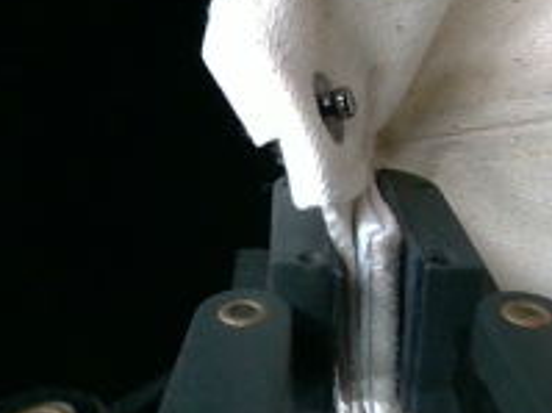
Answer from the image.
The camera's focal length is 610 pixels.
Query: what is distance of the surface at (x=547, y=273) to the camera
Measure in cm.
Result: 15.4 cm
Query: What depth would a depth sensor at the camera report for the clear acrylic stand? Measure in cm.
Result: not in this picture
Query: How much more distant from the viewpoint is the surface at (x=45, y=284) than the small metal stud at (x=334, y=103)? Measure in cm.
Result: 104.8 cm
